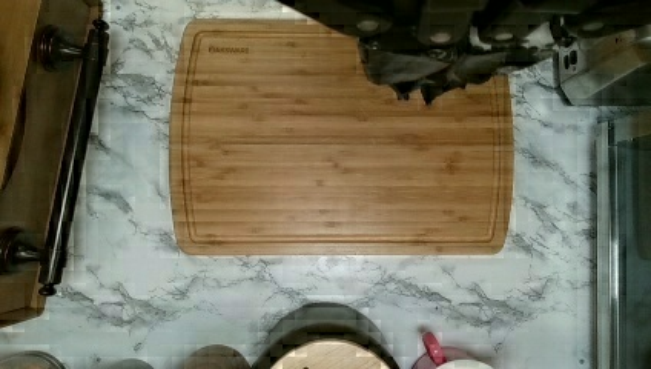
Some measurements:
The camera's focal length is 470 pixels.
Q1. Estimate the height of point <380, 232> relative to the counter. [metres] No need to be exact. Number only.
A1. 0.02

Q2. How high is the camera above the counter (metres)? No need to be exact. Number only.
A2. 0.60

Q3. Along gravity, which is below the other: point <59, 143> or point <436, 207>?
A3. point <436, 207>

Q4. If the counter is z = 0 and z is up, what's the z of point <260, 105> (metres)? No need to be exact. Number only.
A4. 0.02

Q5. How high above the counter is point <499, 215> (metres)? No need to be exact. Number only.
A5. 0.02

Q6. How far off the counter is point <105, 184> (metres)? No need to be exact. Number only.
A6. 0.00

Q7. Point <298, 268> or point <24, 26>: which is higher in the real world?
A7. point <24, 26>

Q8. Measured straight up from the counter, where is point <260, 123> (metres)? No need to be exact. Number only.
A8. 0.02

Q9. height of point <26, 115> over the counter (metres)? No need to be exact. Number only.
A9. 0.12

